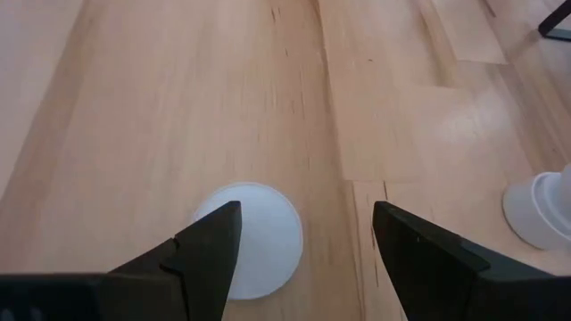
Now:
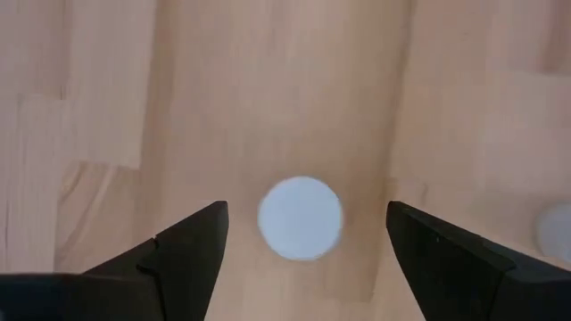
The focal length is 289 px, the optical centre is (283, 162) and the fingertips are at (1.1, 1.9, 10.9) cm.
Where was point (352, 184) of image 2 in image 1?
[304, 185]
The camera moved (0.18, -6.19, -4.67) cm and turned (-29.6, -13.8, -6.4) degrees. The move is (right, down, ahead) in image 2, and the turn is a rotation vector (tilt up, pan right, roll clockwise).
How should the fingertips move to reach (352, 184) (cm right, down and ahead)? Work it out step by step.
Match in image 1: (304, 185)
Lens distortion: small
With the camera's turn undone = (304, 185) rotated by (29.6, 13.8, 6.4) degrees = (390, 31)
Disparity in y = 31 - 184 = -153 px
Pixels from centre = 31 - 162 = -131 px
Depth = (focal length · move down - pixels from centre · move ahead) / disparity = (289 · (-6.19) - (-131) · (-4.67)) / (-153) = (-1788.91 - 611.77) / (-153) = -2400.68 / (-153) = 15.7 cm
Right of the camera = (x - centre x) · depth / focal length = (352 - 283) · 15.7 / 289 = 3.7 cm
Down from the camera = (y - centre y) · depth / focal length = (184 - 162) · 15.7 / 289 = 1.2 cm
Offset = (right, down, depth) - fingertips = (3.7, 1.2, 15.7) - (1.1, 1.9, 10.9) = (2.6, -0.7, 4.8) cm
Between the fingers? no
